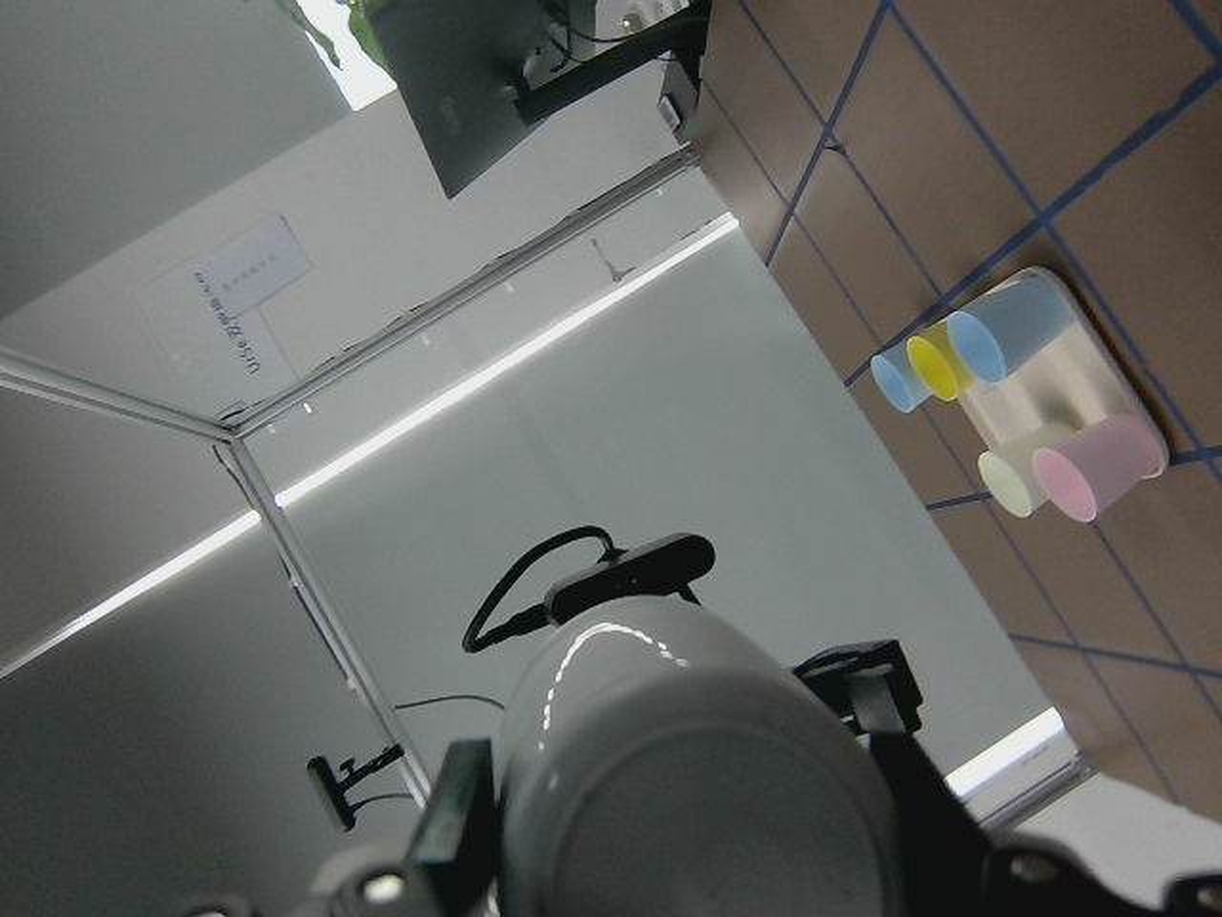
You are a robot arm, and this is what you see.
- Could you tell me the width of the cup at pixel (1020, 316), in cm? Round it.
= 7
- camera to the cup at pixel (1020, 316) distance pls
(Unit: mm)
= 772
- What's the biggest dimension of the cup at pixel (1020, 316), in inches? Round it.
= 4
